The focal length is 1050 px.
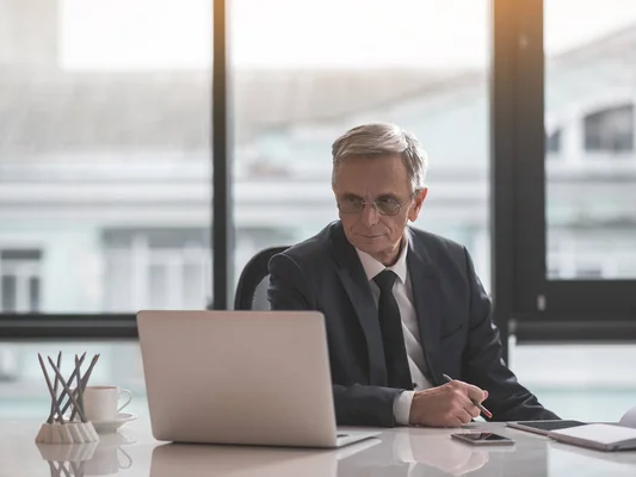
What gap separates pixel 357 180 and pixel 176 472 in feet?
3.22

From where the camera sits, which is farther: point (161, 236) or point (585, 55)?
point (161, 236)

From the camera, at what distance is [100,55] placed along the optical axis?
4.23 m

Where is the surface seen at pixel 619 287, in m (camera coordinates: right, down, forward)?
(1.10, 0.18, 3.81)

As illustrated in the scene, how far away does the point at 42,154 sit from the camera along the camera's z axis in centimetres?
468

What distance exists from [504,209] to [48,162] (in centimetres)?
215

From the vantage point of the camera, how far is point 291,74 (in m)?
5.73

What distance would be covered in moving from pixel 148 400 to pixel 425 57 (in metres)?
2.71

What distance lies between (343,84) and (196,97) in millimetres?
1110

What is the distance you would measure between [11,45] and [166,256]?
9.31 ft

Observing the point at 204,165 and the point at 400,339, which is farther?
the point at 204,165

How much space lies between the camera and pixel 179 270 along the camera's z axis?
6880 millimetres

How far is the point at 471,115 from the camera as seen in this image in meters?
4.82

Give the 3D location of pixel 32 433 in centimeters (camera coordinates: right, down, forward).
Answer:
(-55, 38, 202)

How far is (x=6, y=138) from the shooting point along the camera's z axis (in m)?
4.39

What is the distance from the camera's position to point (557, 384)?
7208 mm

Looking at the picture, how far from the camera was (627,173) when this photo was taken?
4117 millimetres

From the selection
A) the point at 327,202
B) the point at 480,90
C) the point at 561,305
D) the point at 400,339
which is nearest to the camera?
the point at 400,339

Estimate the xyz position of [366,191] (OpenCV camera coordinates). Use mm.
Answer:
(112, -108, 2407)

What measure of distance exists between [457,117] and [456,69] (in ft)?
0.73

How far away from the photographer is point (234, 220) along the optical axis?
12.7 feet

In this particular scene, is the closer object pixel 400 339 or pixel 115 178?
pixel 400 339

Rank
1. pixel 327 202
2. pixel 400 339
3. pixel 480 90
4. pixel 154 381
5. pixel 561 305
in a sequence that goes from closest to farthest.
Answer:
pixel 154 381, pixel 400 339, pixel 561 305, pixel 480 90, pixel 327 202
